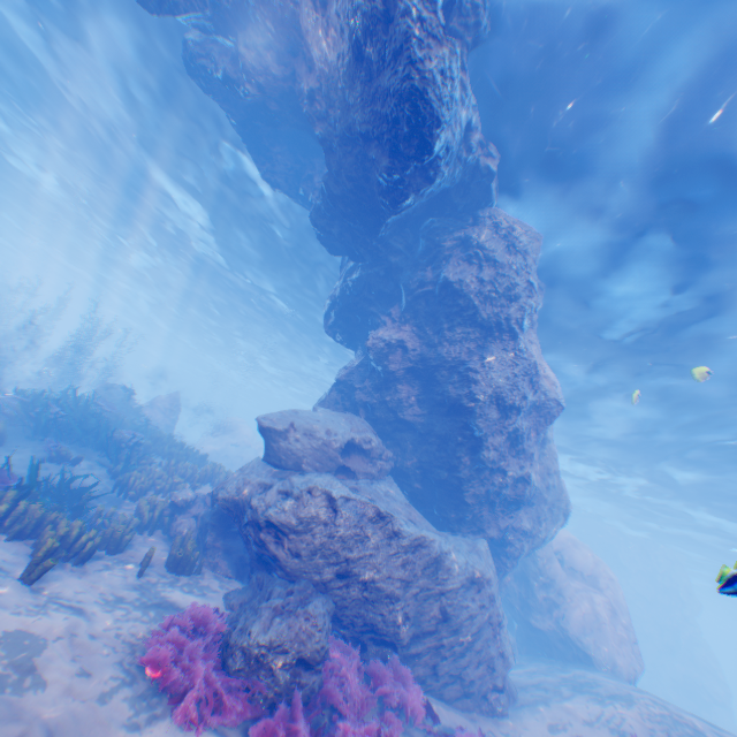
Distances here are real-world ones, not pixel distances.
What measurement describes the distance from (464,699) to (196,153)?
20370 mm

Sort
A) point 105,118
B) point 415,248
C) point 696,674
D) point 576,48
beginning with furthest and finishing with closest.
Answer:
point 696,674
point 105,118
point 415,248
point 576,48

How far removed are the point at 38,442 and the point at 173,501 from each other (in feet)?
17.3

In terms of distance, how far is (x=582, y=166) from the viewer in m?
9.34

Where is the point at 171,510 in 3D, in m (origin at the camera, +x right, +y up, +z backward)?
(-5.48, -3.94, -10.22)

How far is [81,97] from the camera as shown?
15.3m

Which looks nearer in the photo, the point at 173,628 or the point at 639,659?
the point at 173,628

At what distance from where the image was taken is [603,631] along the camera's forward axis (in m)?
14.8

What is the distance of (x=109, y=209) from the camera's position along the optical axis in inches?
933

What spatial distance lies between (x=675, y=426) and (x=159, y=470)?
22.9m

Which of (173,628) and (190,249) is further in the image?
(190,249)

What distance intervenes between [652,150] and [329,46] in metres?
7.42

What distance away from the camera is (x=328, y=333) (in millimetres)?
13883

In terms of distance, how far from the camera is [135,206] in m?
21.9

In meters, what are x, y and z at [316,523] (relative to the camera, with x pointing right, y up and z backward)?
(-1.07, -3.17, -7.53)

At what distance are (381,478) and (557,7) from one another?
11.4 meters

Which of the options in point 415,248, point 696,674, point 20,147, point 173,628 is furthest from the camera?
point 696,674

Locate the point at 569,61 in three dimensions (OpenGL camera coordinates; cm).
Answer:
(418, 638, -766)

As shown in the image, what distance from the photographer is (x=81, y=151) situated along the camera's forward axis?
62.4 feet

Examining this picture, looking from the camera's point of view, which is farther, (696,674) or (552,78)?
(696,674)

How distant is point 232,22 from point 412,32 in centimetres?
498

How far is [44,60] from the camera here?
14320 mm

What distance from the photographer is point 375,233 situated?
10.6 meters
